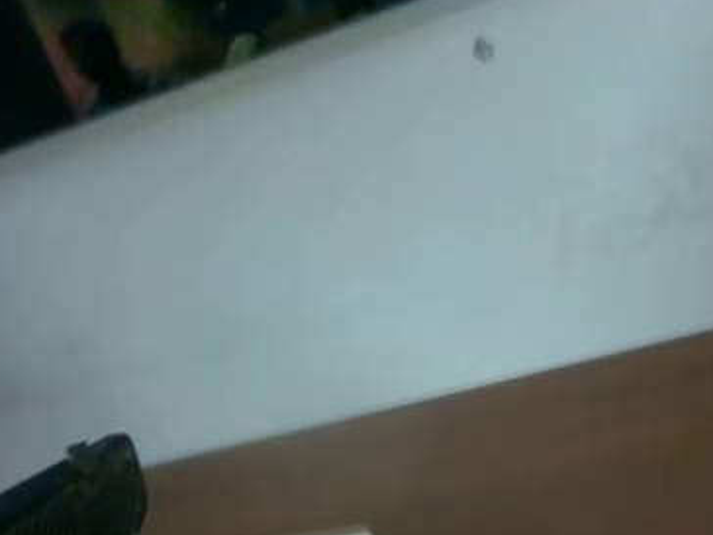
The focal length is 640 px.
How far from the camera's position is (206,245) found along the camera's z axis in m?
0.685

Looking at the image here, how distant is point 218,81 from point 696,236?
18.83 inches

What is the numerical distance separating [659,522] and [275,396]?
436 mm

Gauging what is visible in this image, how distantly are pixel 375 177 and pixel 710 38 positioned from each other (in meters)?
0.326

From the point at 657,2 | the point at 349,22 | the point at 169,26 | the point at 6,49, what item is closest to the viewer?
the point at 657,2

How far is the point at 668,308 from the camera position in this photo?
606mm

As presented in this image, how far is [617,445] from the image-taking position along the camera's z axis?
51.8 cm

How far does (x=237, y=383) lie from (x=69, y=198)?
0.861 feet

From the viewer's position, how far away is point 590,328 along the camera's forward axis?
0.634 metres

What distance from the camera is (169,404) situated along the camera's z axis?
2.555 ft

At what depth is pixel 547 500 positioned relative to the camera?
1.638ft

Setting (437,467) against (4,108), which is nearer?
(437,467)

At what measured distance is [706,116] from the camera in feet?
1.721

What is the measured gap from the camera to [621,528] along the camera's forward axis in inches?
17.56

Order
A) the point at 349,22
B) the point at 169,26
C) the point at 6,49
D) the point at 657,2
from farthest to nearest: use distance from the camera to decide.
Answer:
the point at 6,49
the point at 169,26
the point at 349,22
the point at 657,2

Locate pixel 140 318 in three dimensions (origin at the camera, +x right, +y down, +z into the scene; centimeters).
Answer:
(-23.2, 5.4, 73.8)

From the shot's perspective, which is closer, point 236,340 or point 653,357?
point 653,357

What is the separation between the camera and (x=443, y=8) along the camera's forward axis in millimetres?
540

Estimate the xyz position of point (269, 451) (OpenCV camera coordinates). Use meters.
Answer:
(-0.093, 0.204, 0.737)

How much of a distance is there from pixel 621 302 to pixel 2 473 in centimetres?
77.9

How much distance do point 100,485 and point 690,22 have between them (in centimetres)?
56.7

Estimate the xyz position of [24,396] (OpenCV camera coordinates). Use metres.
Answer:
(-0.384, 0.150, 0.814)
